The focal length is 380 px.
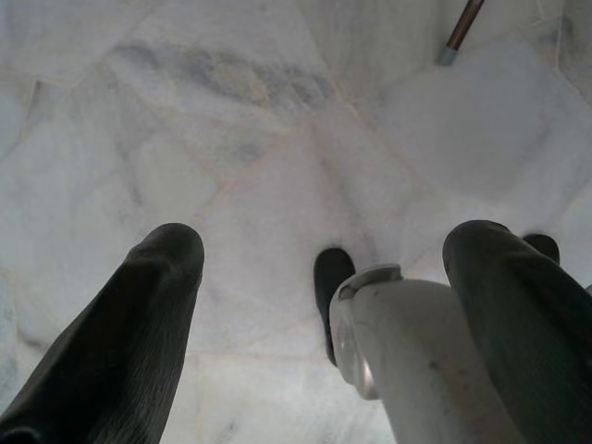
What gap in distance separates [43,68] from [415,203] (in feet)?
2.090

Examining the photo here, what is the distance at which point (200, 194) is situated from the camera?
598mm

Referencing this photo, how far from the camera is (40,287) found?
0.614 meters

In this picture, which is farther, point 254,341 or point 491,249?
point 254,341

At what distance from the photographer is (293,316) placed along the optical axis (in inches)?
23.55

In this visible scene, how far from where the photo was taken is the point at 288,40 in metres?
0.590

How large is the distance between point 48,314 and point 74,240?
0.426 ft

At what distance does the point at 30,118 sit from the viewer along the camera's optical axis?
60.9cm

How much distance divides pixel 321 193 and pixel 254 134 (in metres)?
0.141

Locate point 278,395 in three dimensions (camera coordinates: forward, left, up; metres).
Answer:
(0.601, 0.032, -0.277)

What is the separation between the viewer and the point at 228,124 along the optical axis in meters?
0.593

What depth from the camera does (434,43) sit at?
23.06 inches

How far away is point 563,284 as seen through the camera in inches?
2.70

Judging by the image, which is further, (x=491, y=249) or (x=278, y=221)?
(x=278, y=221)

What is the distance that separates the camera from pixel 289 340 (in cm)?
59.9

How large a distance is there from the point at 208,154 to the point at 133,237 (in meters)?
0.181

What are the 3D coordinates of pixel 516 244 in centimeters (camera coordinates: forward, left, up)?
(8.4, -4.9, -0.5)

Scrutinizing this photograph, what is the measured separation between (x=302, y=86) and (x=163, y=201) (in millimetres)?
287

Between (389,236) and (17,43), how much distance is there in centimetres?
67.7

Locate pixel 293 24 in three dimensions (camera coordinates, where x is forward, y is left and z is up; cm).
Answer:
(58.9, 0.8, 31.3)

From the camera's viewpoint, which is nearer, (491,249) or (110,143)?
(491,249)
